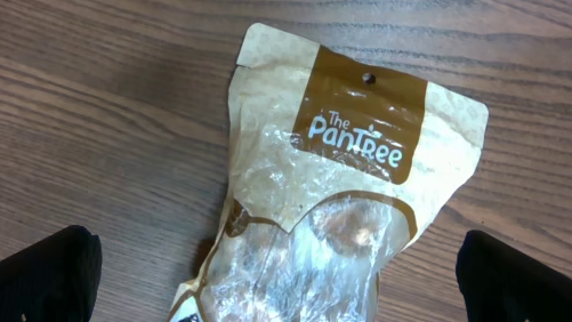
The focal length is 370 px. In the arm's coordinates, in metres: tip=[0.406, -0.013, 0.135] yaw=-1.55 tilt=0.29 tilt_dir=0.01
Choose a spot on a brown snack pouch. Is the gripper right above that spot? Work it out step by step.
Brown snack pouch: pixel (349, 185)
Where the gripper would land: (270, 143)
Gap right in the picture ≈ 0.045 m
Gap up in the picture ≈ -0.024 m
Picture right, in the arm's axes = (cos(yaw), sin(yaw)) = (cos(-1.55), sin(-1.55)) = (0.021, -1.000)
Picture up, in the arm's axes = (-sin(yaw), cos(yaw)) = (1.000, 0.021)
Move = gap right * picture right + gap up * picture up = 0.045 * (0.021, -1.000) + (-0.024) * (1.000, 0.021) = (-0.023, -0.046) m
New position = tip + move = (0.406, -0.013) + (-0.023, -0.046) = (0.383, -0.059) m
Length of the move = sqrt((-0.023)^2 + (-0.046)^2) = 0.051 m
Lined up (within 0.02 m)? 0.051 >= 0.02, so no
